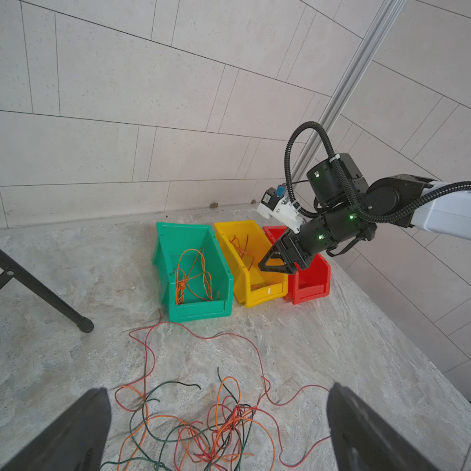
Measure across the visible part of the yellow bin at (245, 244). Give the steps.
Physical size ≈ 18.5 cm
Edges: (241, 221), (266, 301)
Size in pixels = √((266 − 241)² + (301 − 221)²) = 84 px
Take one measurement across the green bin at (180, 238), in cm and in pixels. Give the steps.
Physical size ≈ 18.4 cm
Edges: (186, 224), (199, 319)
Size in pixels = √((199 − 186)² + (319 − 224)²) = 96 px
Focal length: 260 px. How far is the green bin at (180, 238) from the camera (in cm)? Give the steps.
Depth = focal length × physical size ÷ size in pixels = 260 × 18.4 ÷ 96 = 49.8 cm
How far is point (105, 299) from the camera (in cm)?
45.1
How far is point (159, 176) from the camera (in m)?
0.62
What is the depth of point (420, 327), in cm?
68.3
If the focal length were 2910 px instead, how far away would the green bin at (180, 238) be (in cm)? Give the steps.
Depth = focal length × physical size ÷ size in pixels = 2910 × 18.4 ÷ 96 = 557.7 cm
